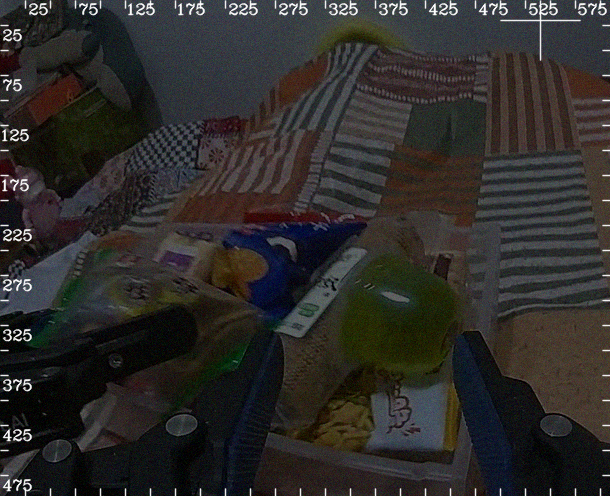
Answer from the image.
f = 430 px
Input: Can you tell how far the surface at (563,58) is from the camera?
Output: Estimated at 1206 mm.
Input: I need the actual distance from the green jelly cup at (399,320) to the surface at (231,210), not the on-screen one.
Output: That's roughly 385 mm.
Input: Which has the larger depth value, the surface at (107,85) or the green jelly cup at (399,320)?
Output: The surface at (107,85) is the more distant one.
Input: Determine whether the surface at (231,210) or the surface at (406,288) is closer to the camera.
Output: The surface at (406,288).
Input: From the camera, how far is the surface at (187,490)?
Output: It's about 68 mm away.
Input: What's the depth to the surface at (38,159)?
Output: About 1464 mm.
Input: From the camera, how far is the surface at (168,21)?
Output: About 1495 mm from the camera.
